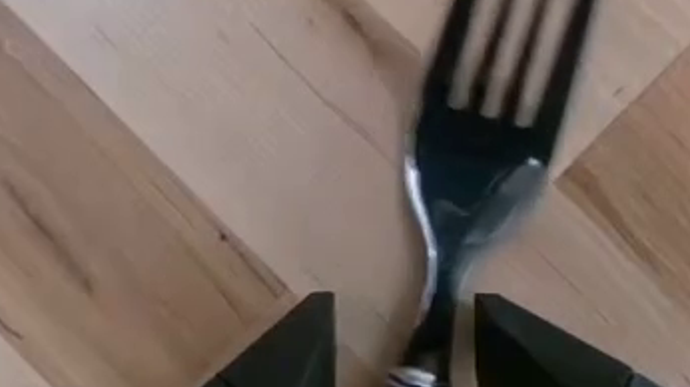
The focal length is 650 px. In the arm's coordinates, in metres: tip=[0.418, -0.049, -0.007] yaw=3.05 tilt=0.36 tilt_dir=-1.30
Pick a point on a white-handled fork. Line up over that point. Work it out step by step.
White-handled fork: pixel (471, 206)
Going straight down, the gripper lands at: (415, 315)
Gap right in the picture ≈ 0.009 m
Gap up in the picture ≈ 0.018 m
Picture right, in the arm's axes = (cos(yaw), sin(yaw)) = (cos(3.05), sin(3.05)) = (-0.996, 0.091)
Picture up, in the arm's axes = (-sin(yaw), cos(yaw)) = (-0.091, -0.996)
Move = gap right × picture right + gap up × picture up = 0.009 × (-0.996, 0.091) + 0.018 × (-0.091, -0.996) = (-0.011, -0.017) m
Target = tip + move = (0.418, -0.049) + (-0.011, -0.017) = (0.407, -0.066) m
Length of the move = √((-0.011)² + (-0.017)²) = 0.02025 m
Lined up already (within 0.02 m)? 0.02025 ≥ 0.02, so no
